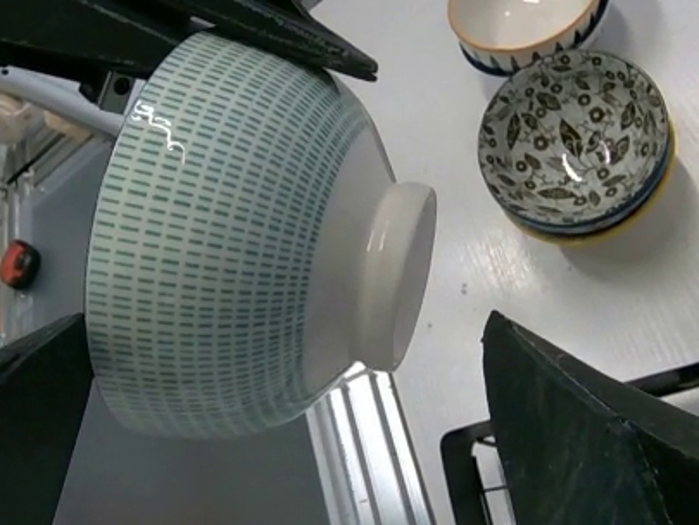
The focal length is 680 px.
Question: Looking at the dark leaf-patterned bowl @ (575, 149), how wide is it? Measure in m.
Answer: 0.119 metres

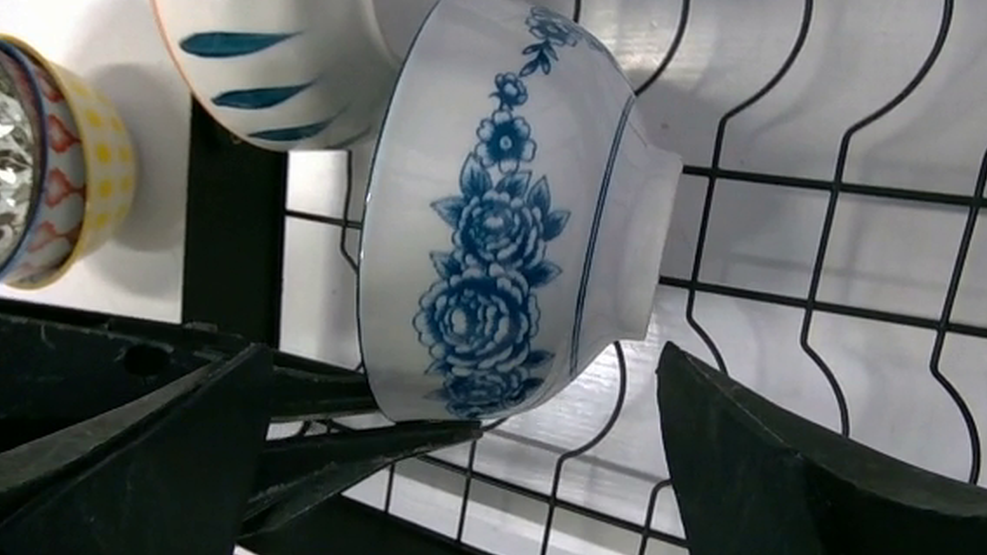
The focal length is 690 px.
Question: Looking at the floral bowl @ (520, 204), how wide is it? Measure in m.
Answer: 0.070 metres

